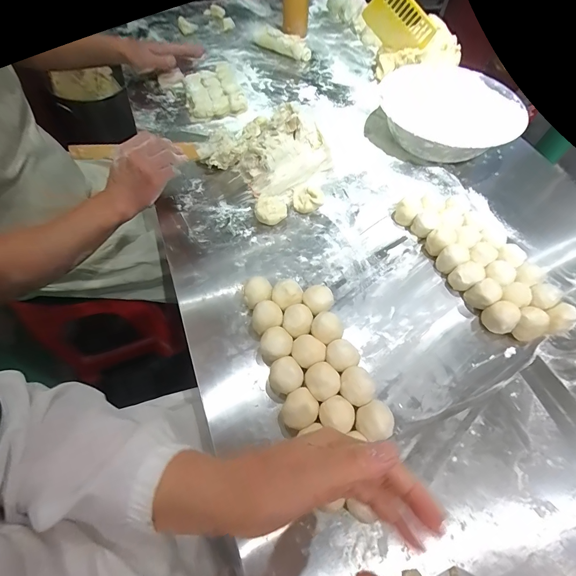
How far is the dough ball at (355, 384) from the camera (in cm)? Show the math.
Edges: (357, 365), (357, 407)
Actual size ≈ 5.3 cm
Size in pixels = 407 - 365 = 42 px
Focal length ≈ 310 px
Depth = focal length · actual size / size in pixels = 310 · 5.3 / 42 = 39.1 cm
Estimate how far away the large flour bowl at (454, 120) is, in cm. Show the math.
Edges: (382, 110), (527, 110)
Actual size ≈ 30.9 cm
Size in pixels = 527 - 382 = 145 px
Depth = focal length · actual size / size in pixels = 310 · 30.9 / 145 = 66.1 cm
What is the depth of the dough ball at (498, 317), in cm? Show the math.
Edges: (480, 317), (520, 317)
Actual size ≈ 5.9 cm
Size in pixels = 520 - 480 = 40 px
Depth = focal length · actual size / size in pixels = 310 · 5.9 / 40 = 45.7 cm
